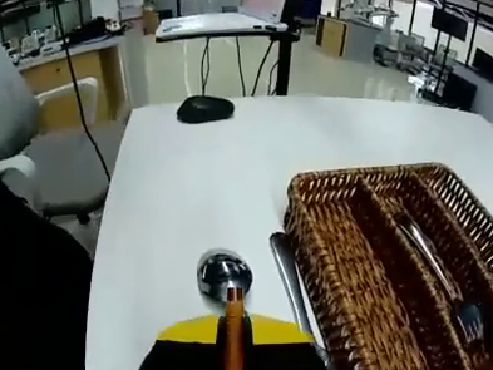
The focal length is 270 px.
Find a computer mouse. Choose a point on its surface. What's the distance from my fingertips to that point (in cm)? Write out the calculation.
Where the fingertips would meet: pixel (252, 304), depth ≈ 12.8 cm
Computer mouse: pixel (200, 108), depth ≈ 42.9 cm
Forward = object depth − fingertip depth = 42.9 − 12.8 = 30.1 cm
Right of the fingertips ≈ -6.3 cm
Down from the fingertips ≈ -20.5 cm
Straight-line distance = √(forward² + right² + down²) = √(30.1² + (-6.3)² + (-20.5)²) = 37.0 cm
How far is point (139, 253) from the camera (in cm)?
24.7
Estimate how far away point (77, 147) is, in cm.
84.2
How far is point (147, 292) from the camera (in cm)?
21.7
